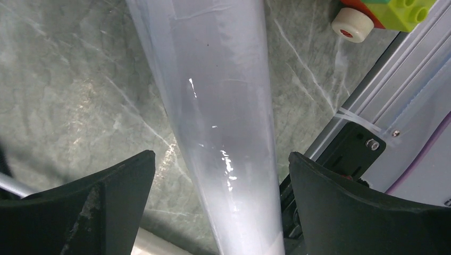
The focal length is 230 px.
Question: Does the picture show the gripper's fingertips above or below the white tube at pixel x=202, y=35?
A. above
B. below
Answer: B. below

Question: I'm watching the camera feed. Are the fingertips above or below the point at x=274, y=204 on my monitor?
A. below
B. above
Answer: B. above

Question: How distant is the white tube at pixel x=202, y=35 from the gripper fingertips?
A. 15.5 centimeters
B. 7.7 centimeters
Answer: B. 7.7 centimeters

